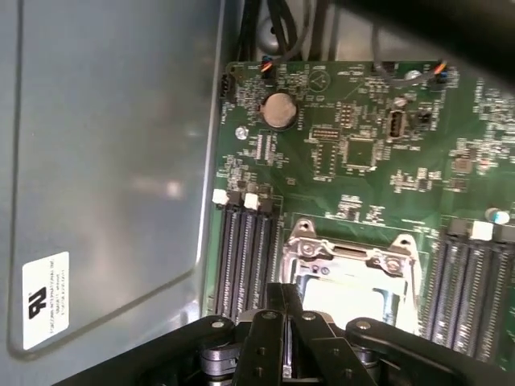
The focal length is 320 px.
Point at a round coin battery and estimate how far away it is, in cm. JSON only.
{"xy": [279, 110], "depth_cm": 18.4}
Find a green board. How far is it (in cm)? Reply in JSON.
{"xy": [362, 137], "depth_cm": 17.5}
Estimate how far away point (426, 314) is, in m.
0.168
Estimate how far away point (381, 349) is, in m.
0.098
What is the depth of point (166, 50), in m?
0.151
